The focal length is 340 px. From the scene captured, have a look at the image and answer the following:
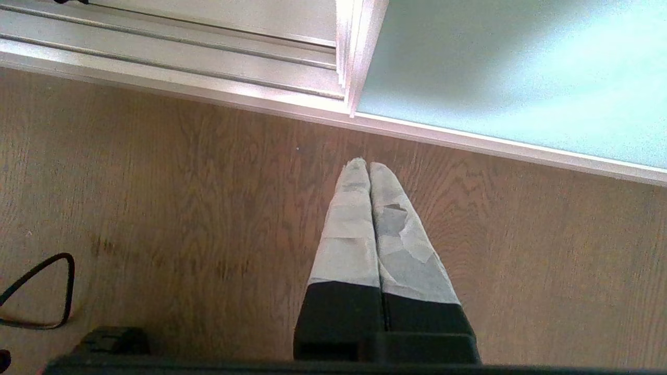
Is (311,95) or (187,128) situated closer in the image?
(311,95)

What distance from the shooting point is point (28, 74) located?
51.9cm

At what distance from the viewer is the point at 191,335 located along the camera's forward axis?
0.545 metres

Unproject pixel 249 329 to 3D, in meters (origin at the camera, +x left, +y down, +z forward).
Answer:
(0.143, 0.227, 0.545)

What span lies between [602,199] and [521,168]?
14.4 cm

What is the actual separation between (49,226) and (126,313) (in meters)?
0.189

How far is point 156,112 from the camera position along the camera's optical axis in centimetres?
52.5

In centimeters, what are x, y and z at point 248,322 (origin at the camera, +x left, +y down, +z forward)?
(14.4, 21.4, 54.5)

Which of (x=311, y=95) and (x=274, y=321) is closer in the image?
(x=311, y=95)

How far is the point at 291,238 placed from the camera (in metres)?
0.538

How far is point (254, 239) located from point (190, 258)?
108mm

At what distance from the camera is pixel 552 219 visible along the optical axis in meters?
0.536

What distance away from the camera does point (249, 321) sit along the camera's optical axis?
54.5cm

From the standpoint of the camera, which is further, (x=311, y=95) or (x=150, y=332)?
(x=150, y=332)

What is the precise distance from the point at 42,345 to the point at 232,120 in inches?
19.08

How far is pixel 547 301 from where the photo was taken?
546 mm

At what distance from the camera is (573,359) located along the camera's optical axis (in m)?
0.551

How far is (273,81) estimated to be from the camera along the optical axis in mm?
461

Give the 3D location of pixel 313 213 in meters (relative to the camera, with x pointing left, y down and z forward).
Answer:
(0.036, 0.036, 0.535)

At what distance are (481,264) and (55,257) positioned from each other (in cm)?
69.2

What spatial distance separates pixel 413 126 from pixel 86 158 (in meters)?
0.519
